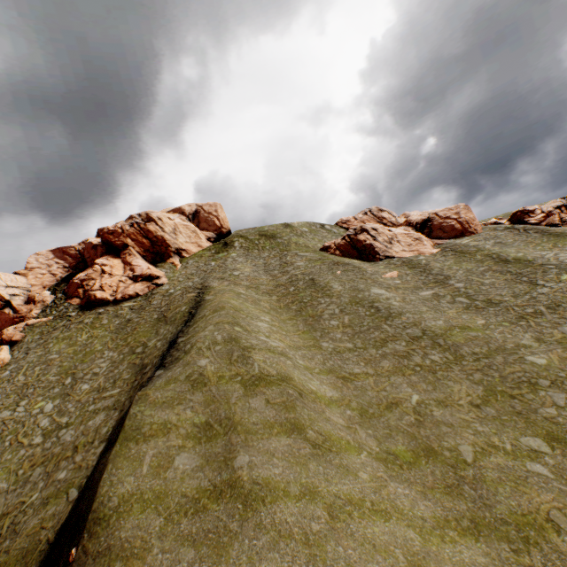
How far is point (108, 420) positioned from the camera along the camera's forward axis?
73.0 feet

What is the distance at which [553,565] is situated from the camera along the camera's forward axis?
998 centimetres

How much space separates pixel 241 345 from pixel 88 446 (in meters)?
13.1

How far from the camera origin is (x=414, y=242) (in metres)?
44.8

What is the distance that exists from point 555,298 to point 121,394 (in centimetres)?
3844

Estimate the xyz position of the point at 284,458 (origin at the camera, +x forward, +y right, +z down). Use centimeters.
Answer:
(1302, 6, 803)

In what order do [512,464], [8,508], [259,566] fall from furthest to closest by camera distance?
1. [8,508]
2. [512,464]
3. [259,566]

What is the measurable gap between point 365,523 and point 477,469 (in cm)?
665

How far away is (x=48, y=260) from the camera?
51.5 metres

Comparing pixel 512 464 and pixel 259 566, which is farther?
pixel 512 464

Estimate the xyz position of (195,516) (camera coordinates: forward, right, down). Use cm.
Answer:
(1092, -340, 896)

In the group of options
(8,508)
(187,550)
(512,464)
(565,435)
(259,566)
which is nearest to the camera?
(259,566)

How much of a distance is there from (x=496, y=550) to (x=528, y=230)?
4148cm

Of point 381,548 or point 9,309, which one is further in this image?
point 9,309

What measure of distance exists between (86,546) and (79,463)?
1086 centimetres

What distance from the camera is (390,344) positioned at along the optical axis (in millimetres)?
23312

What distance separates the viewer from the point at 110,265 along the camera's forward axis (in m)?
47.5

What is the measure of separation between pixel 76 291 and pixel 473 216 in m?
64.1

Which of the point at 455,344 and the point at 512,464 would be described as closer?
the point at 512,464

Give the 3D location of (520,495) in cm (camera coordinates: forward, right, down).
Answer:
(1216, 1017, 910)

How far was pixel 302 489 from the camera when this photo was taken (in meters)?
11.6

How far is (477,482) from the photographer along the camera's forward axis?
42.2ft

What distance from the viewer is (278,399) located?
16422 millimetres
